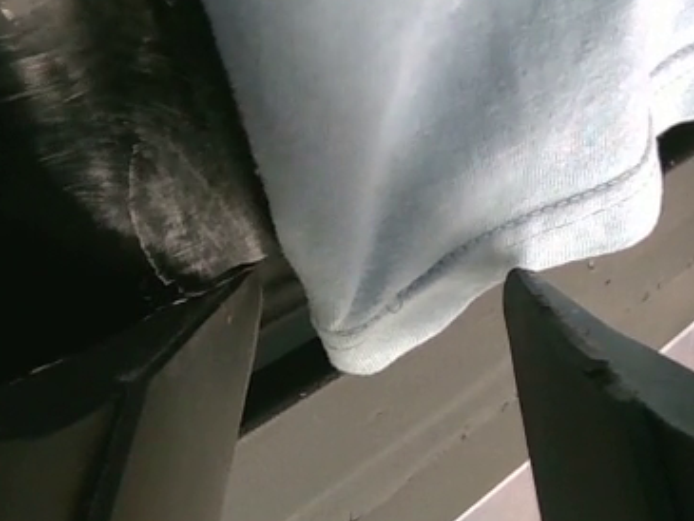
As seen in the photo, which lies farther from the camera: pixel (358,367) or pixel (265,145)? Tell me briefly.
Looking at pixel (358,367) and pixel (265,145), the one further back is pixel (358,367).
Estimate how far from the lens pixel (398,2) is. Tell me briefly.
The range from the camera to pixel (398,2) is 0.096 metres.
Need depth of pixel (134,421) from the camera. Tell me briefly.
The camera is separated from pixel (134,421) by 0.086 metres.
Is it pixel (113,501) or pixel (77,280) that's closer to the camera? Tell me briefly.
Comparing pixel (113,501) with pixel (77,280), the nearer to the camera is pixel (113,501).
From where this photo was taken, how far away is pixel (90,173)? Tell me briefly.
Relative to the camera, pixel (90,173) sits at a depth of 0.094 metres.
How far would I have to move to get from pixel (358,367) to pixel (265,145) in a straight line? Tell me briefly.
The distance of pixel (358,367) from pixel (265,145) is about 0.061 metres.
